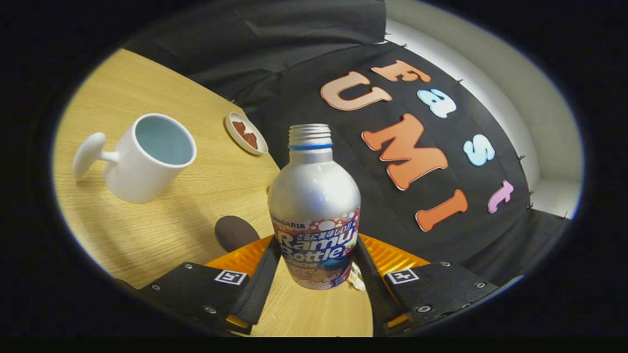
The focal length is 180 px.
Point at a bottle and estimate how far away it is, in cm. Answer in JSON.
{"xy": [313, 193], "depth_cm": 10.4}
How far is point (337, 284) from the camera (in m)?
0.13
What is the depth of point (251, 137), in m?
0.58
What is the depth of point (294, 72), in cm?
77.7
